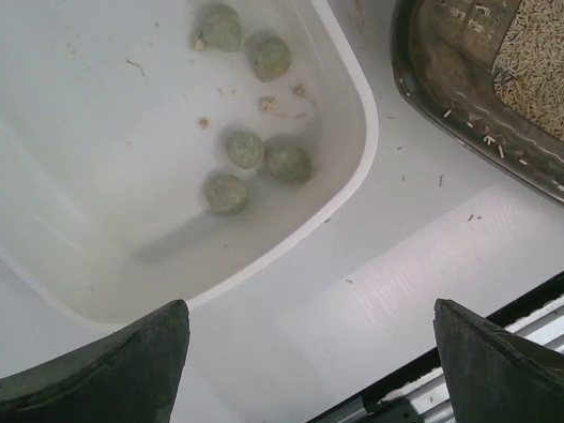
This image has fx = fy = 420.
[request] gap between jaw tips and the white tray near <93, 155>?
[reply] About 28.6 cm
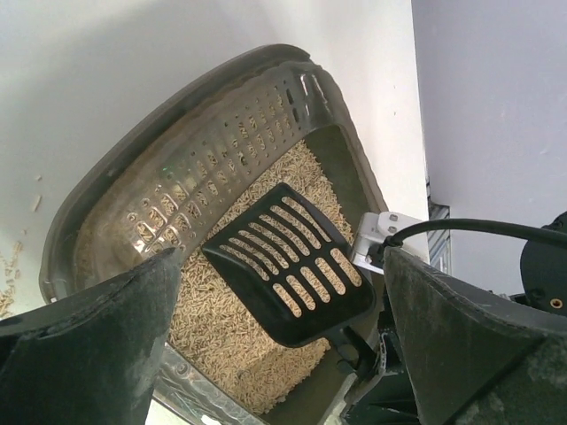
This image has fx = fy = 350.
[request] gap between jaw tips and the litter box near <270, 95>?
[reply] About 13.1 cm
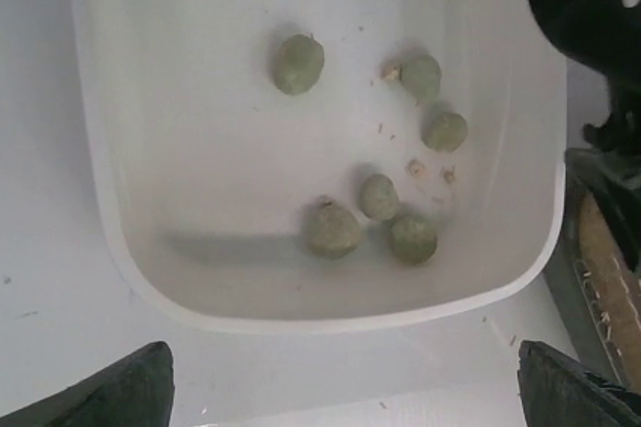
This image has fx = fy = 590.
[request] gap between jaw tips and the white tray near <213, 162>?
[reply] About 24.3 cm
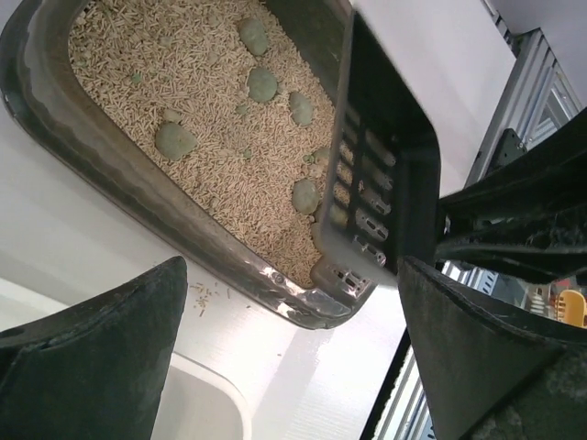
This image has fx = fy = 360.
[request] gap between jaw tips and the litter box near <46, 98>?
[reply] About 18.2 cm
